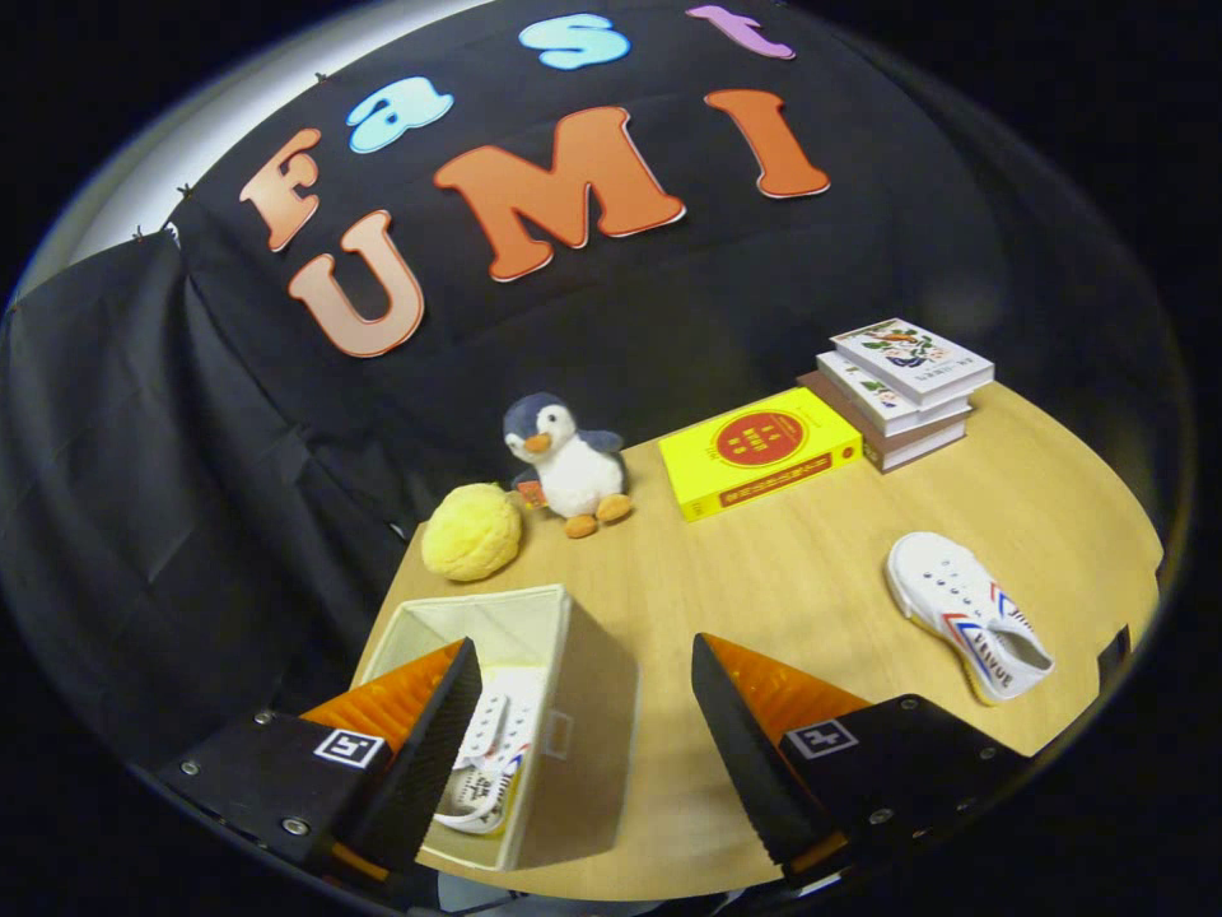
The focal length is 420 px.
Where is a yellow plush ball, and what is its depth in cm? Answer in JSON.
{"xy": [474, 531], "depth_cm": 56.1}
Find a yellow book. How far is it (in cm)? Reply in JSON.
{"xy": [756, 452], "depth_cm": 53.1}
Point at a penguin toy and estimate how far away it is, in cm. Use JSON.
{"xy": [567, 465], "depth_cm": 57.0}
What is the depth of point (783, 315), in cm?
64.2
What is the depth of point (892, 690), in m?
0.23
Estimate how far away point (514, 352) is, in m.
0.74
